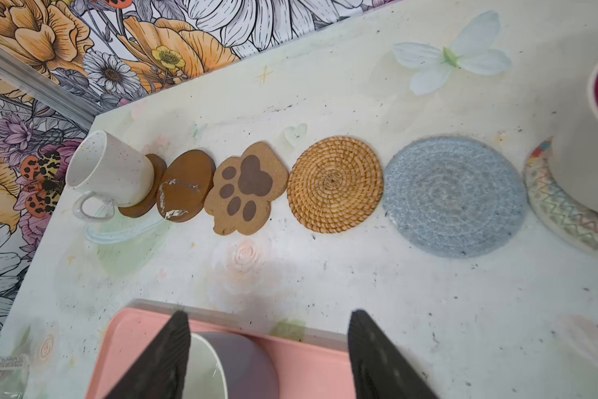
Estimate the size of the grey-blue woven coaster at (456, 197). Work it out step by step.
True size ≈ 10.4 cm
Edge pixels: (451, 257), (459, 136)
Size in pixels = √((459 - 451)² + (257 - 136)²) = 121 px
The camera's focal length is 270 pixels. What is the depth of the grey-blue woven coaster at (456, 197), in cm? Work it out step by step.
Distance from the camera = focal length × true size / size in pixels = 270 × 10.4 / 121 = 23.2 cm
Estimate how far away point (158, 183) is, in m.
0.44
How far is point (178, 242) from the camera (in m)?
0.39
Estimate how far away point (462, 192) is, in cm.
23.5
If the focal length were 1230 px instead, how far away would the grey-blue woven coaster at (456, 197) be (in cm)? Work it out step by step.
Distance from the camera = focal length × true size / size in pixels = 1230 × 10.4 / 121 = 105.7 cm
